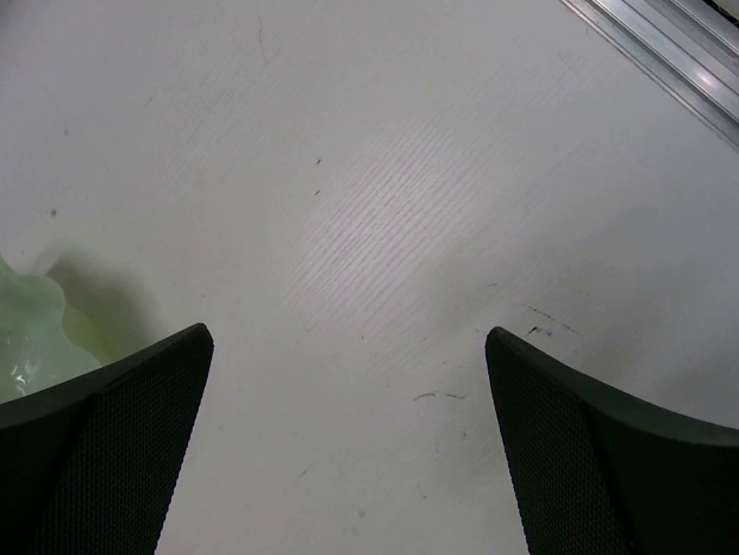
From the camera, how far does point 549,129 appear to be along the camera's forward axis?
0.277 metres

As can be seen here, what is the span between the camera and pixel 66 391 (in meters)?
0.091

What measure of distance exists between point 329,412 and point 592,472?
0.874 feet

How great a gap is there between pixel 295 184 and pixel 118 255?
174 millimetres

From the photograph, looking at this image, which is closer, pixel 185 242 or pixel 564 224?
pixel 564 224

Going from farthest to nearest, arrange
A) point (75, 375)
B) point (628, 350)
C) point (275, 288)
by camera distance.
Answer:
point (75, 375) → point (275, 288) → point (628, 350)

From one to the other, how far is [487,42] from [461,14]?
0.025 metres

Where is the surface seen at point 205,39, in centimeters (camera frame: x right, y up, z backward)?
(-12.4, 17.9, -35.1)

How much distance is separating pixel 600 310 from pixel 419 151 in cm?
14.7

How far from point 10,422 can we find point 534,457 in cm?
10.5

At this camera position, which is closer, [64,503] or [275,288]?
[64,503]

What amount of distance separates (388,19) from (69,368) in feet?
1.257

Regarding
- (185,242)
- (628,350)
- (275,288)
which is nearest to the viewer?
(628,350)

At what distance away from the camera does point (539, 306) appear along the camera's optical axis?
0.283 metres

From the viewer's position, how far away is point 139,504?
0.343ft

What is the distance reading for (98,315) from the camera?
396 mm

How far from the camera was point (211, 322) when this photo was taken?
1.180 ft

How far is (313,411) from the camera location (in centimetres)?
33.5

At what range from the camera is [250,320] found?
0.348m

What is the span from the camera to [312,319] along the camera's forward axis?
332 mm

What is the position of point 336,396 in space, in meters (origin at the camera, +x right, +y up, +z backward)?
(-0.024, -0.084, -0.328)

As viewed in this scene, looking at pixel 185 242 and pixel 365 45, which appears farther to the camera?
pixel 185 242

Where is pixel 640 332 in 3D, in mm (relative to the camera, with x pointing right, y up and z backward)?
(156, -32, -266)
